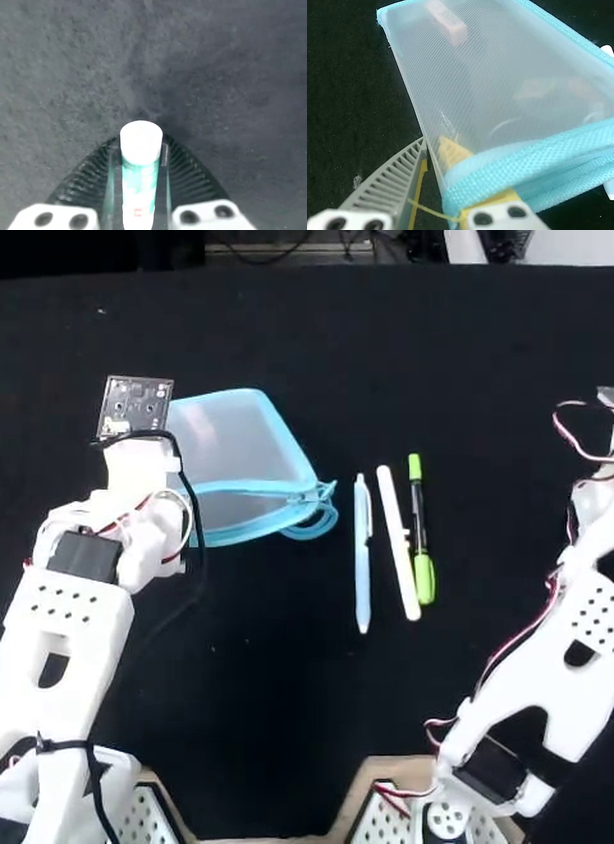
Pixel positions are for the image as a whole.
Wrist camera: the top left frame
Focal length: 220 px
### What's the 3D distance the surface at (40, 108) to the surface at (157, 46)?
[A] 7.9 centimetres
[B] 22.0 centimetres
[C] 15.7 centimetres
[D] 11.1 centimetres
A

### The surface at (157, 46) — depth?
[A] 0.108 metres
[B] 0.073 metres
A

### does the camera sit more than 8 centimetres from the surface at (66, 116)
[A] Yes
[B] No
A

